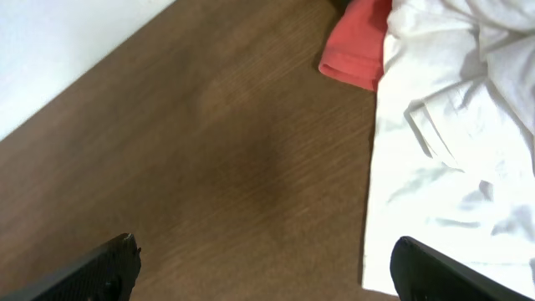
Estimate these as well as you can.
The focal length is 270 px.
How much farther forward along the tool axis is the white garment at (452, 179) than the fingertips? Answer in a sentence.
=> Along where the gripper points, the separation between its tips and the white garment at (452, 179) is 7.7 cm.
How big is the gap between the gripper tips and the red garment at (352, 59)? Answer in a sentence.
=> Measured from the fingertips, the red garment at (352, 59) is 16.2 cm away.
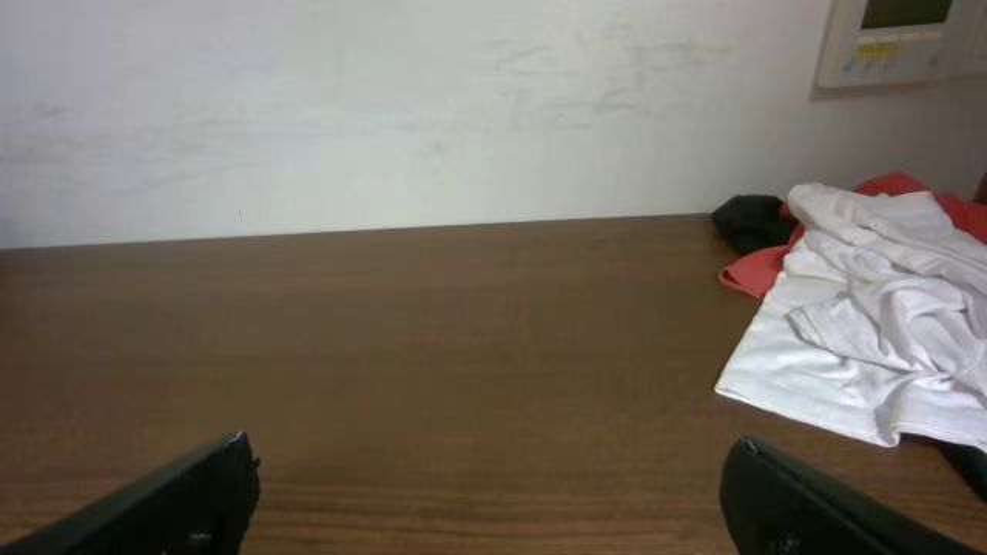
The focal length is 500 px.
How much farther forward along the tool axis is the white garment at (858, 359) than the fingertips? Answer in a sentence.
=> Along where the gripper points, the separation between its tips and the white garment at (858, 359) is 22.1 cm.
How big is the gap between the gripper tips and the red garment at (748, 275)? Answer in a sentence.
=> Measured from the fingertips, the red garment at (748, 275) is 43.8 cm away.
